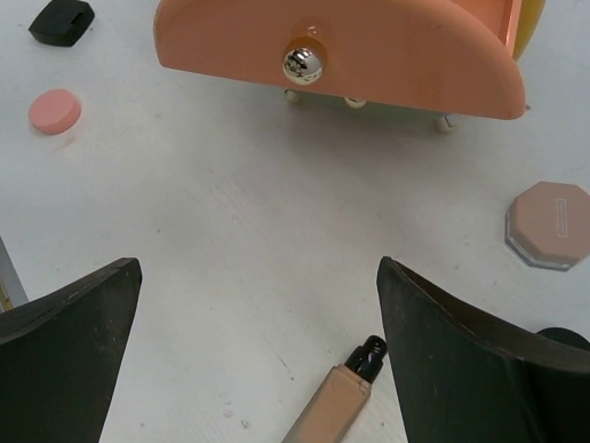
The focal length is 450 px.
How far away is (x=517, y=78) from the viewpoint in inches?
8.36

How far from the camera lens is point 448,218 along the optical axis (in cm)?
38.9

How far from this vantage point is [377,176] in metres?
0.416

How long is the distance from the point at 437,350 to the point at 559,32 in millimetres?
493

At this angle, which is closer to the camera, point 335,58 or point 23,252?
point 335,58

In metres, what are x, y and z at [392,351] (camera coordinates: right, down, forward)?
(0.029, 0.039, 0.136)

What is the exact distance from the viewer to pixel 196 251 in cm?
40.5

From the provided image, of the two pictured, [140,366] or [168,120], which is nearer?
[140,366]

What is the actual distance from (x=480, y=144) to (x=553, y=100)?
0.287 ft

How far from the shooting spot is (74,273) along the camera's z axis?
411 millimetres

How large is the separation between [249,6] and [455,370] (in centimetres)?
19.5

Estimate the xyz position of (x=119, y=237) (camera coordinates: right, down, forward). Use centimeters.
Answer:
(-16.8, 1.5, 42.2)

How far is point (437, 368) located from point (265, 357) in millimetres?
270

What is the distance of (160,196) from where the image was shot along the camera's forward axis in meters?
0.438

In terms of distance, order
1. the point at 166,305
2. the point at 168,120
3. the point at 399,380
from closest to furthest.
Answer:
the point at 399,380
the point at 166,305
the point at 168,120

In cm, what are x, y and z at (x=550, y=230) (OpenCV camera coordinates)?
(19.2, 0.7, 34.2)

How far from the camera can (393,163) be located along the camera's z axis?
1.381 ft

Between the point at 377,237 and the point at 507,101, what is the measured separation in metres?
0.188

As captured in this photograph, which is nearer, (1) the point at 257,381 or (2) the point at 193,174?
(1) the point at 257,381

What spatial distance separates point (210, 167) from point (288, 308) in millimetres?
167

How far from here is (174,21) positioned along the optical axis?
0.803 feet

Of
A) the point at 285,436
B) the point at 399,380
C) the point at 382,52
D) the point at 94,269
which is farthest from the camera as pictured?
the point at 94,269

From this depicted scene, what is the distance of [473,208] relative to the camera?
390mm
